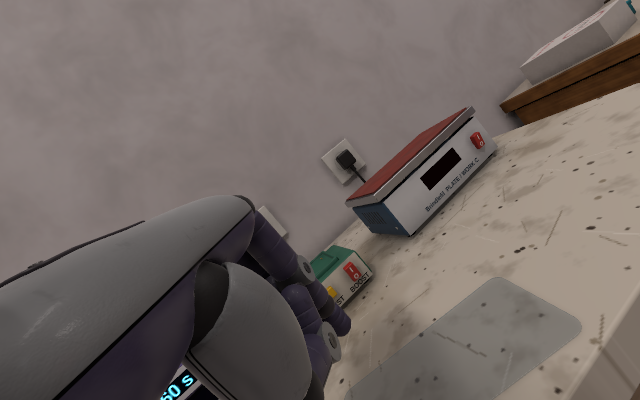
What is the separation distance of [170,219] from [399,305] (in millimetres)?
227

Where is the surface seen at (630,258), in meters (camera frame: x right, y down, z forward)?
(0.167, 0.032, 0.144)

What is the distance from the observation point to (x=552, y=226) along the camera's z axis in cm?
20.0

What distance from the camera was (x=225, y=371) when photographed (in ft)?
0.238

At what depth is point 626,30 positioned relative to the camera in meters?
0.554

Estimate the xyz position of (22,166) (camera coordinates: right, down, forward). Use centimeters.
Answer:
(-58.3, -6.6, 52.2)

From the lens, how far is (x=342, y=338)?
27.2 centimetres

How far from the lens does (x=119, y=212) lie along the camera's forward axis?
55.1cm

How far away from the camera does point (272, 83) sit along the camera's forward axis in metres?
0.645

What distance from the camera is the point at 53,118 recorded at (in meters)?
0.541

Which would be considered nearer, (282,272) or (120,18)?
(282,272)

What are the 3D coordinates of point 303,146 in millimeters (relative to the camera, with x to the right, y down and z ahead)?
(-40, -130, 647)

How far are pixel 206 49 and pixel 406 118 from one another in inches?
20.53

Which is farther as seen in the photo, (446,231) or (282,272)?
(446,231)

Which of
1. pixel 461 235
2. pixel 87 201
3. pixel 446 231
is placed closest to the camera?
pixel 461 235

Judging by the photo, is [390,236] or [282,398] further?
[390,236]

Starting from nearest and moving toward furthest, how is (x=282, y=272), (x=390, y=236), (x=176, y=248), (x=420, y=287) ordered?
1. (x=176, y=248)
2. (x=282, y=272)
3. (x=420, y=287)
4. (x=390, y=236)

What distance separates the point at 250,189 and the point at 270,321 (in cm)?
55.5

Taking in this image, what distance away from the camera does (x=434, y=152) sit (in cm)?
36.8

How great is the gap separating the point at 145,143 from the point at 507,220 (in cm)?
65.3

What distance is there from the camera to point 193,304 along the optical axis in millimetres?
68

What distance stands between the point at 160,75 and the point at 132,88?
0.064 metres

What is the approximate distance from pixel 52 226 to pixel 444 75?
993 mm
